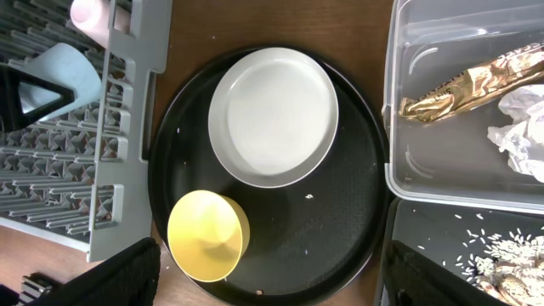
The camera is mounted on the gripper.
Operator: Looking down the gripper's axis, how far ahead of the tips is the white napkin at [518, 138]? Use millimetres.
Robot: 154 millimetres forward.
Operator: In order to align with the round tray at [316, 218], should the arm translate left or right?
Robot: Right, no doubt.
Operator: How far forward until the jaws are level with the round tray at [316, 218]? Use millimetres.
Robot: Around 218 millimetres forward.
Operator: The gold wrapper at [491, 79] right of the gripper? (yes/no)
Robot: Yes
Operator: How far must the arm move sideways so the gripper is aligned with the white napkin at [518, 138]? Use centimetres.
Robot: For the white napkin at [518, 138]: 21.9 centimetres right.
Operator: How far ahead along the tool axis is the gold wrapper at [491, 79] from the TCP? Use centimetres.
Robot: Around 20.7 centimetres to go.
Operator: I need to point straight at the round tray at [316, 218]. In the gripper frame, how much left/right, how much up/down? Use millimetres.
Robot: The sideways and vertical offset from the gripper's axis to the round tray at [316, 218] is 59 millimetres right and 154 millimetres down.
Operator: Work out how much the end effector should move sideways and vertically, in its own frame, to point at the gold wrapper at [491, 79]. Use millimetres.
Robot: Move the gripper 220 millimetres right and 25 millimetres up.
